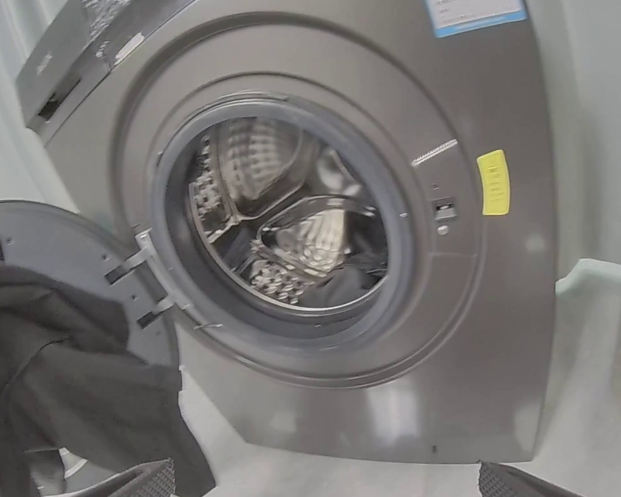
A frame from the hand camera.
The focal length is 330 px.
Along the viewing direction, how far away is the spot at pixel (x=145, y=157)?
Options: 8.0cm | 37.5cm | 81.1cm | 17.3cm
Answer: 37.5cm
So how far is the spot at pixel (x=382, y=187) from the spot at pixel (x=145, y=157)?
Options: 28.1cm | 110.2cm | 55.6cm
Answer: 28.1cm
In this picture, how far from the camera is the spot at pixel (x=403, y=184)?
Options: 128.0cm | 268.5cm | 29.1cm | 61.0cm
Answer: 29.1cm
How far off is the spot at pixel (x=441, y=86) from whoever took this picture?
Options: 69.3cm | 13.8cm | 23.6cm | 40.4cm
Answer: 23.6cm
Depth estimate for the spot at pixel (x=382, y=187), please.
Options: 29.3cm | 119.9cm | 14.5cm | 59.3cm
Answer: 29.3cm
